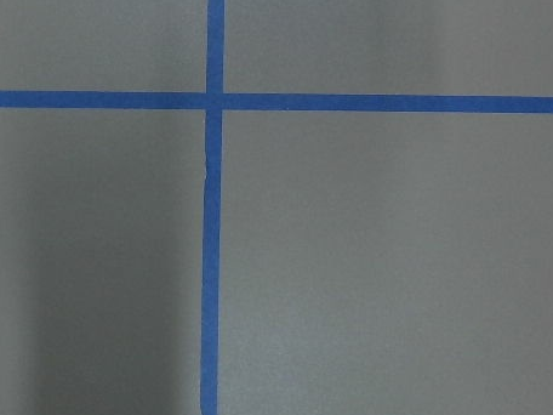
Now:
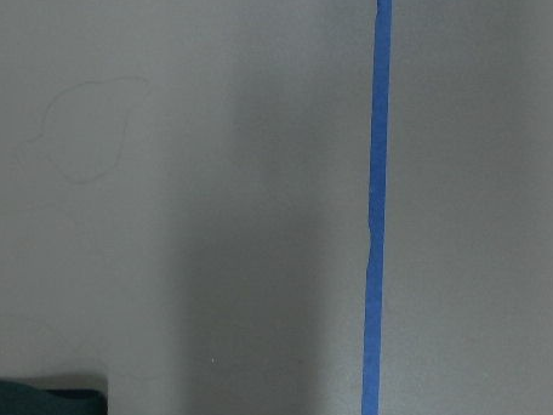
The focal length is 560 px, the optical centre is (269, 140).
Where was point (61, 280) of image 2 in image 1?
out of view
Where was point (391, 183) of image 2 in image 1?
[224, 362]
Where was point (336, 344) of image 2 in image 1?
out of view
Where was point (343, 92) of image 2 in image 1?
[173, 265]
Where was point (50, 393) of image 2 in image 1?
out of view
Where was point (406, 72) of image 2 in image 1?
[239, 243]
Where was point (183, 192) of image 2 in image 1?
out of view
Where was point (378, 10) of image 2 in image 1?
[209, 175]
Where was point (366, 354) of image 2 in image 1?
out of view
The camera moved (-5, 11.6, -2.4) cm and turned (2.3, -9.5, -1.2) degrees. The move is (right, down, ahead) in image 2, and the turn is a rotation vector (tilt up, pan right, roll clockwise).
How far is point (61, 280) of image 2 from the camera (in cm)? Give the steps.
Same point in image 1: out of view, so can't triangulate
Estimated depth ≈ 37.5 cm
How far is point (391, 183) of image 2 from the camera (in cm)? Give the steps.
Same point in image 1: (224, 362)
Lens distortion: small
Corrected for the turn = (224, 362) rotated by (-2.3, 9.5, 1.2) degrees = (312, 388)
Disparity in y = 388 − 183 = 205 px
Pixels from centre = 388 − 140 = 248 px
Depth = (focal length × move down − pixels from centre × move ahead) ÷ disparity = (560 × 11.6 − 248 × (-2.4)) ÷ 205 = (6496 − (-595.2)) ÷ 205 = 7091.2 ÷ 205 = 34.6 cm
